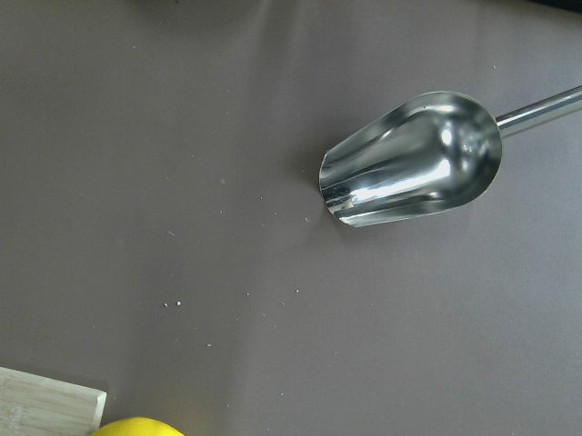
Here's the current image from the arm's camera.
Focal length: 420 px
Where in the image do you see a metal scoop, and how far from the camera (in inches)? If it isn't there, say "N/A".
(415,159), 13.6in
